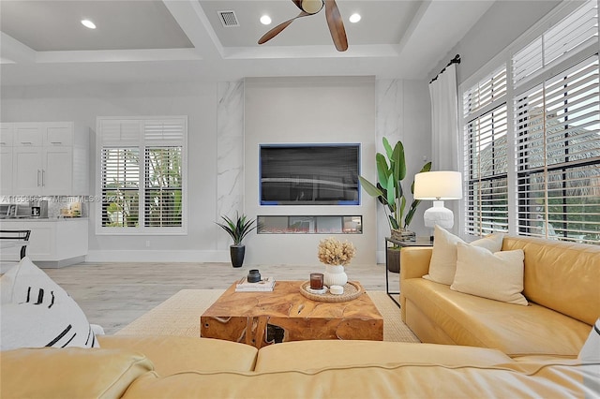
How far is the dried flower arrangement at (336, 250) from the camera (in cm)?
196.9
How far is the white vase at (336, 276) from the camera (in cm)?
198.1
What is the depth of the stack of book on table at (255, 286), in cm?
201.8
